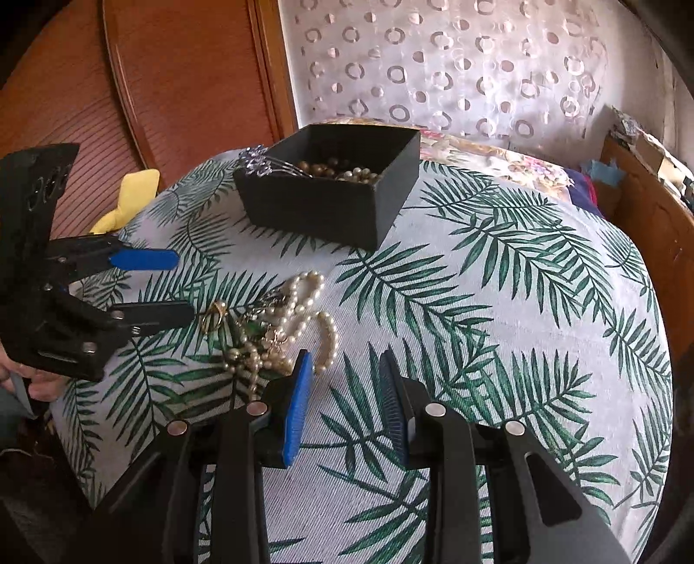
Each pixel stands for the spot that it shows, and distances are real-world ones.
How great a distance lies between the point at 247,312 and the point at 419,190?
0.636 ft

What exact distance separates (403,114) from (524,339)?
80.68 inches

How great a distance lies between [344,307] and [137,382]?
6.39 inches

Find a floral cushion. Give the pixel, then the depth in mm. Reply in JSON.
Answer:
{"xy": [490, 161], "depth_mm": 907}

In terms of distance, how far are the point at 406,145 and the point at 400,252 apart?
8.7 cm

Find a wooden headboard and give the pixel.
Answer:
(182, 74)

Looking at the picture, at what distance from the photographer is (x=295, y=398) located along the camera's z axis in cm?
8.3

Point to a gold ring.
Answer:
(214,317)

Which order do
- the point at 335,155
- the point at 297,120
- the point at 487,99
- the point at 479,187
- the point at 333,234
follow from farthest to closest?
the point at 297,120 > the point at 487,99 > the point at 335,155 > the point at 479,187 > the point at 333,234

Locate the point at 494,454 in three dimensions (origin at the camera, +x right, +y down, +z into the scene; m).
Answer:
(0.044, 0.048, 0.059)

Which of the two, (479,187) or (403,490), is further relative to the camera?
(479,187)

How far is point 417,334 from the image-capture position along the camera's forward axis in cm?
14.9

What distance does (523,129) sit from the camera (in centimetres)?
128.7

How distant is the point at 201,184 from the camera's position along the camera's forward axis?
332 mm

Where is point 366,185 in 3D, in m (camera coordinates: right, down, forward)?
(0.012, -0.064, 0.152)

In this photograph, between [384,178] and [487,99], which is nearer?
[384,178]

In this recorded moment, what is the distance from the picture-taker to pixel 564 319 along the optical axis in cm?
13.8

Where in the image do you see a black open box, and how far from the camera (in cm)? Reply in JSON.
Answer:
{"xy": [330, 191], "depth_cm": 16.7}

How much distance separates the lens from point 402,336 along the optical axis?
0.492ft

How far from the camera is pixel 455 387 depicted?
0.125 metres

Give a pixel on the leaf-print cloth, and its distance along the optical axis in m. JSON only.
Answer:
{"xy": [499, 304], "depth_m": 0.154}

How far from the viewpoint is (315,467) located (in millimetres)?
109
